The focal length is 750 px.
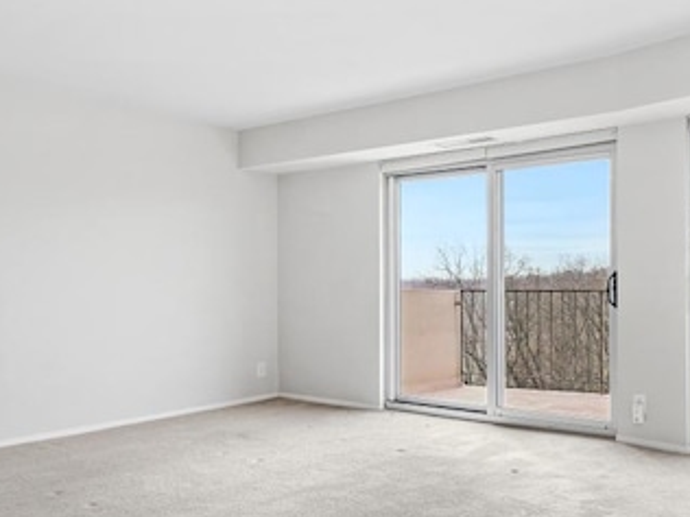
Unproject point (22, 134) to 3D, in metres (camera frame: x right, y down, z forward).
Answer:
(-2.12, -0.83, 5.53)

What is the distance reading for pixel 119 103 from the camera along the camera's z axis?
5.93 metres

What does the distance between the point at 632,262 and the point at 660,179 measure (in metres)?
0.57

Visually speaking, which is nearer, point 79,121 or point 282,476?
point 282,476

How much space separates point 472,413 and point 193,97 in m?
3.13

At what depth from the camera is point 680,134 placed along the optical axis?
4430mm

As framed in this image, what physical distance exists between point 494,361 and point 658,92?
238 cm

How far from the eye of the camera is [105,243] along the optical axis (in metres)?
5.93

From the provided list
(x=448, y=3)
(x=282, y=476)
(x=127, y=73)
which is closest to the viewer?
(x=448, y=3)

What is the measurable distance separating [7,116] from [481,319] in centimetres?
370

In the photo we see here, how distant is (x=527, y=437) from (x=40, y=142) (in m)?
3.93

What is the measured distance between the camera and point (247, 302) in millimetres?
6900

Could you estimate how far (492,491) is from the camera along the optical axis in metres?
3.82

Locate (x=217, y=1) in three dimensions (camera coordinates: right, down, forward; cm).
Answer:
(-58, -122, 373)

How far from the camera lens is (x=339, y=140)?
6.00 meters

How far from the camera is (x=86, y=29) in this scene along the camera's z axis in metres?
4.26

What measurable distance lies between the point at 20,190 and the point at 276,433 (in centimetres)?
238

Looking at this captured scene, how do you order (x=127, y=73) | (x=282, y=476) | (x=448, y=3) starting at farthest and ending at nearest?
(x=127, y=73) → (x=282, y=476) → (x=448, y=3)

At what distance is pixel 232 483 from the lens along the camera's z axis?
4230 mm

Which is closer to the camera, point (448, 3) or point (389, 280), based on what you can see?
point (448, 3)

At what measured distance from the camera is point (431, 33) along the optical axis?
4.06 meters

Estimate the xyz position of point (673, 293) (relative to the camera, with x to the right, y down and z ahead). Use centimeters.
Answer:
(206, 22, 444)

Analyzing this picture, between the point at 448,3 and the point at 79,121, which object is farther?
the point at 79,121
